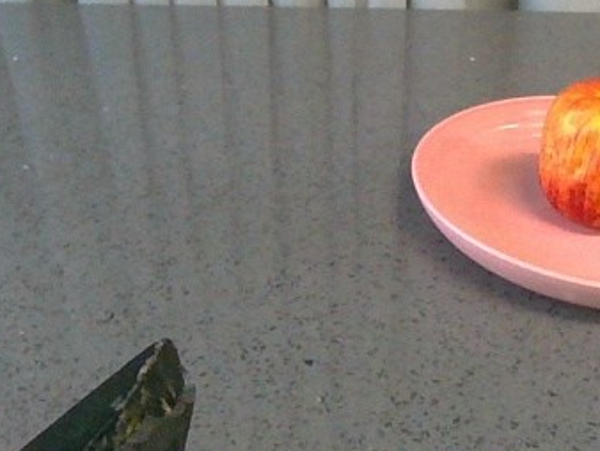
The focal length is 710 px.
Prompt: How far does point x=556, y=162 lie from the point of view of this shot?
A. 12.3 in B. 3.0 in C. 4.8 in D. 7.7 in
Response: A.

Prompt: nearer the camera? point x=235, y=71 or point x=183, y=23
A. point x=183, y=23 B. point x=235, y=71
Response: B.

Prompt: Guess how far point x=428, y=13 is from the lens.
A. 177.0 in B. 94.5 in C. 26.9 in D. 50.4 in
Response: C.

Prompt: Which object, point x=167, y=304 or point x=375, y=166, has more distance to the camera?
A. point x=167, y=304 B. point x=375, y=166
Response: B.

